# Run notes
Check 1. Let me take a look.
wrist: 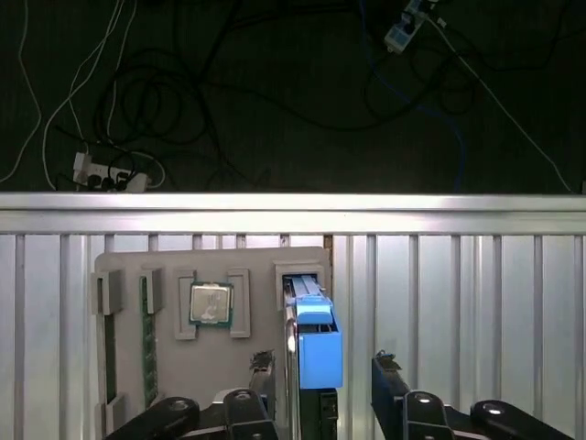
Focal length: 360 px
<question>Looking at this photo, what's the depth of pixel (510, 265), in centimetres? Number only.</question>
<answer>33.4</answer>
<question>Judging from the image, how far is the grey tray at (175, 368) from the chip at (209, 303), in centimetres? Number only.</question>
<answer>6.8</answer>
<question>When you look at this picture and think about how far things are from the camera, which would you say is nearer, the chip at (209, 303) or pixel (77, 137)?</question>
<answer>chip at (209, 303)</answer>
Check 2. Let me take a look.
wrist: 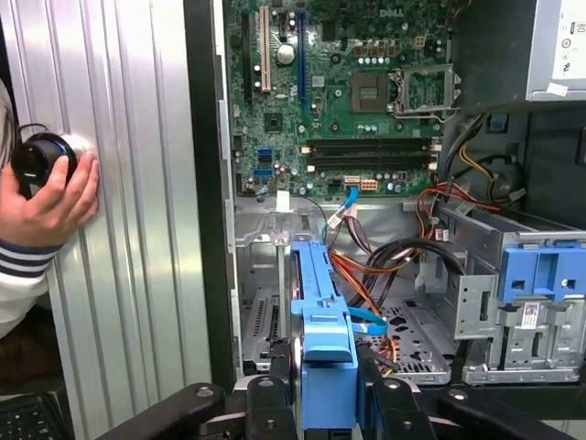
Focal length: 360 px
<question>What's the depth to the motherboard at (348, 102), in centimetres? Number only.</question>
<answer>41.2</answer>
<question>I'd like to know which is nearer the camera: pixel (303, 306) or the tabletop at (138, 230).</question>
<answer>pixel (303, 306)</answer>
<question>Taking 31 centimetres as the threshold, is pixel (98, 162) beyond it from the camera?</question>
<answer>Yes</answer>
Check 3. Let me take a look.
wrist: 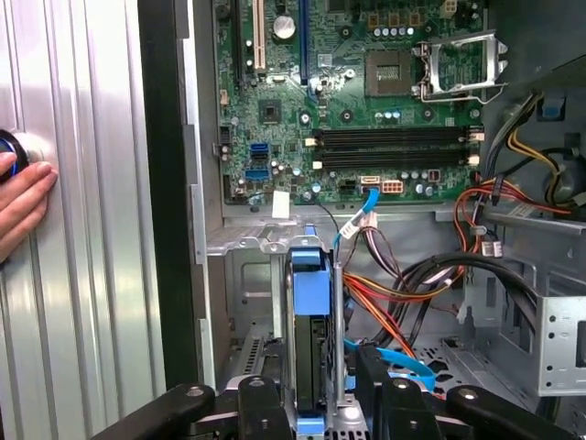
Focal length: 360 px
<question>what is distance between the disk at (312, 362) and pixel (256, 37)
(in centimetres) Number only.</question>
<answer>27.7</answer>
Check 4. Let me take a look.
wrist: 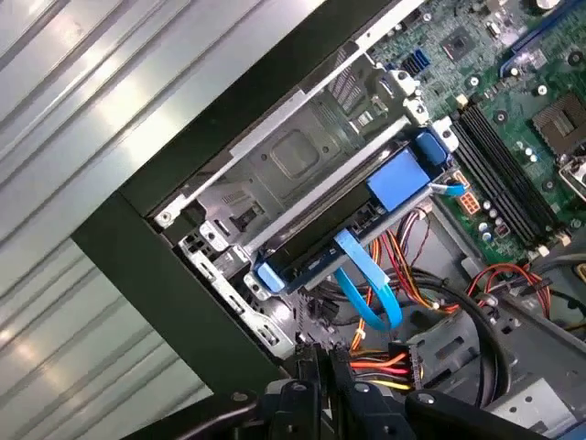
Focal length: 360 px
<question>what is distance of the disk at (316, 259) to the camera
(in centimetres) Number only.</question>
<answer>20.0</answer>
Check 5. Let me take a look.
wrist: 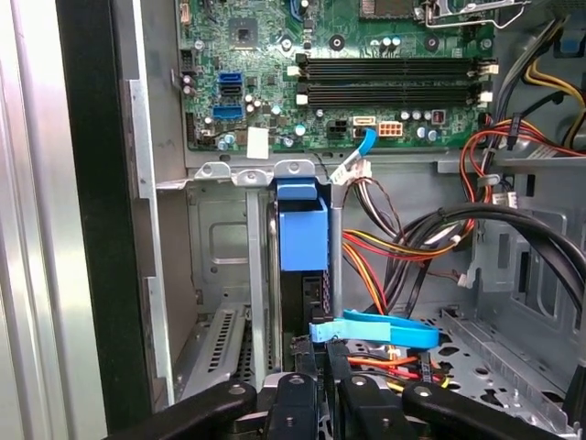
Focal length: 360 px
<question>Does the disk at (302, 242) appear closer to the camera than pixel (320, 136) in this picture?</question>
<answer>Yes</answer>
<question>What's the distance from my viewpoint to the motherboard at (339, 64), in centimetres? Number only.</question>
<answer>28.0</answer>
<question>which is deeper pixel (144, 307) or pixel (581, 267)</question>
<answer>pixel (581, 267)</answer>
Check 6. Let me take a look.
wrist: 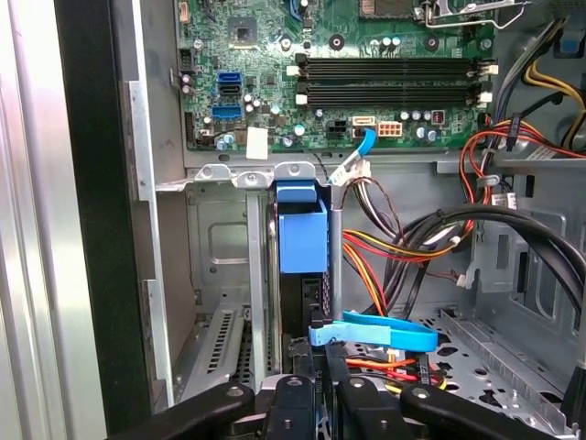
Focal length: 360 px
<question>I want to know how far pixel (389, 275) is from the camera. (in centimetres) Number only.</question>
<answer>26.8</answer>
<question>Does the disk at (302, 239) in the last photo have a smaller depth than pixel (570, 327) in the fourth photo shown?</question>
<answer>Yes</answer>
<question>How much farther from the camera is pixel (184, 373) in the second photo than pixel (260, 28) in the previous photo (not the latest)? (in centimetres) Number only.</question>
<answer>23.7</answer>
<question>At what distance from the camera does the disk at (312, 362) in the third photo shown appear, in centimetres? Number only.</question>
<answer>22.6</answer>
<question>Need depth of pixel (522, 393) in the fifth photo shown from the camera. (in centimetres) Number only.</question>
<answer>21.7</answer>
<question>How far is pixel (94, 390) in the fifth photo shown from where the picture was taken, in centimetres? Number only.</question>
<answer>33.8</answer>
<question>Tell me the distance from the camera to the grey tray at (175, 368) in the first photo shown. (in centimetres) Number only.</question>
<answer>31.6</answer>
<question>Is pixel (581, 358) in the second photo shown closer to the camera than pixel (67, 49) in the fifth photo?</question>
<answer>No</answer>
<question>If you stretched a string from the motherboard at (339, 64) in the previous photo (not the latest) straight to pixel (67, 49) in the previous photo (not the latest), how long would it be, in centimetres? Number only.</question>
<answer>20.2</answer>
